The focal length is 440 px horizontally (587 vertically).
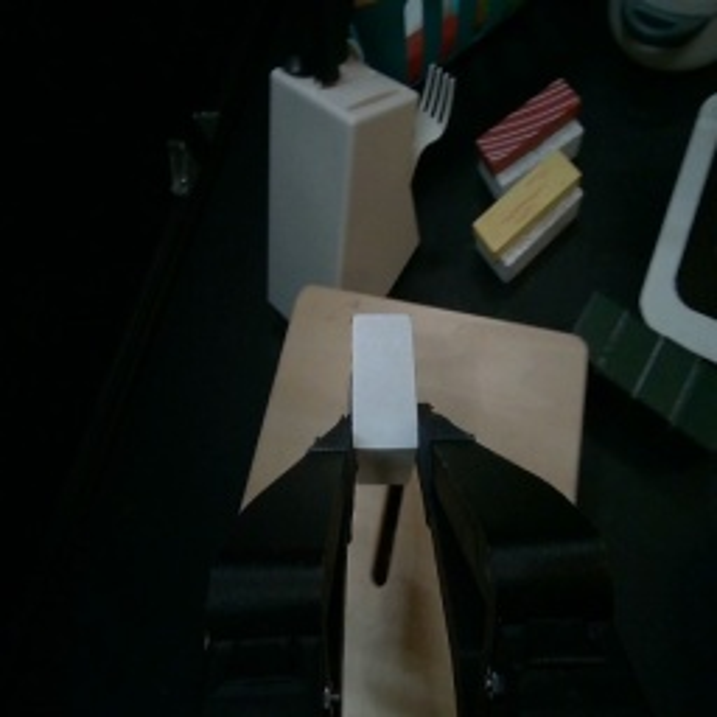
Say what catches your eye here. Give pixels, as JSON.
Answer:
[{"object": "white box", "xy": [343, 175]}, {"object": "wooden drawer", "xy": [385, 382]}, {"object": "black worktop", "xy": [169, 309]}]

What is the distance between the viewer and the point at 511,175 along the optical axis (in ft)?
1.032
